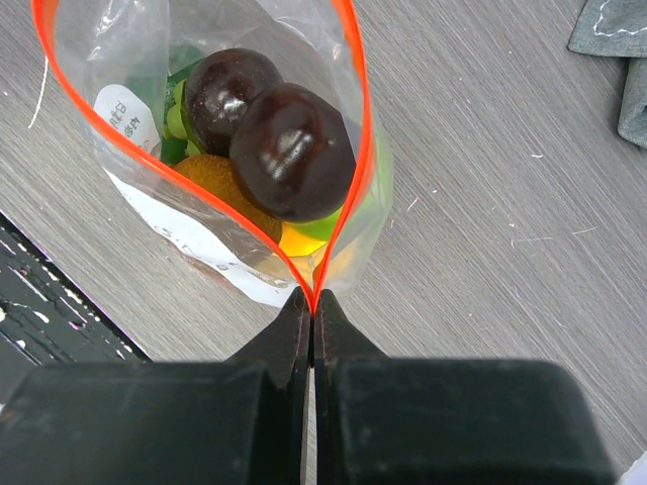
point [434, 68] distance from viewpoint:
14 inches
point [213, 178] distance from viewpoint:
7 inches
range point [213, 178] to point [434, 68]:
11 inches
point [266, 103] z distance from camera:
7 inches
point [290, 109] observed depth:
6 inches
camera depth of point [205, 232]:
6 inches
